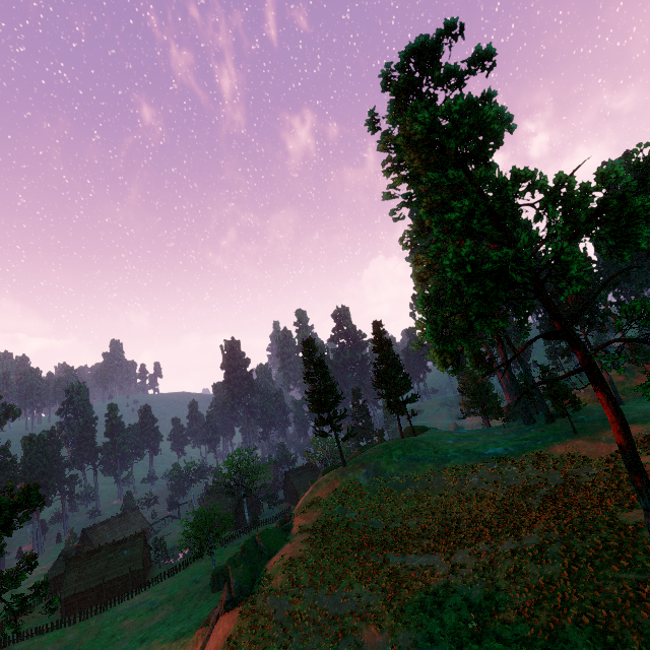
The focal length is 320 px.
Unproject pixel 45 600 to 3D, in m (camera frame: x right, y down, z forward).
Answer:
(-50.85, 50.11, 59.06)

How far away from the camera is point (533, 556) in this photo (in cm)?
1723

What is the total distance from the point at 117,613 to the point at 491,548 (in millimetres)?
55828

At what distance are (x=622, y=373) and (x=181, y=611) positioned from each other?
249ft

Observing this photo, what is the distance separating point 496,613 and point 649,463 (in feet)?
54.7

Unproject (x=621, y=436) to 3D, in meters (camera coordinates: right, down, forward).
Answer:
(9.39, 3.53, 10.31)

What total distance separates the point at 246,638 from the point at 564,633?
18.8m

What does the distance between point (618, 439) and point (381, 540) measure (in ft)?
72.5

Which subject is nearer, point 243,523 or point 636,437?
point 636,437

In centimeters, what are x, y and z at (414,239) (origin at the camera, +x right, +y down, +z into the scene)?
(349, -333, 1262)

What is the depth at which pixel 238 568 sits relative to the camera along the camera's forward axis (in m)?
26.5

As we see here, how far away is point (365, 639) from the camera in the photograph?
18125mm

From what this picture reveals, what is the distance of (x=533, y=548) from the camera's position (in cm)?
1772

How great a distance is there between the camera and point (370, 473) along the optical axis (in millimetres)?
36219

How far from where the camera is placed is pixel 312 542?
27500 millimetres

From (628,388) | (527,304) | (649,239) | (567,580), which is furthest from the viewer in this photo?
(649,239)

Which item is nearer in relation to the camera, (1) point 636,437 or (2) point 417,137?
(2) point 417,137

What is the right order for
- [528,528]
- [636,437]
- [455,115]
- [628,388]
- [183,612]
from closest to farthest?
[455,115], [528,528], [636,437], [183,612], [628,388]

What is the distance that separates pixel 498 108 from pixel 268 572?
3251cm

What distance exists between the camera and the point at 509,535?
65.9 feet

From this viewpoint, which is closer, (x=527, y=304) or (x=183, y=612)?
(x=527, y=304)

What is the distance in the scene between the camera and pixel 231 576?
25812 millimetres

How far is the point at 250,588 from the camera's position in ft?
81.8
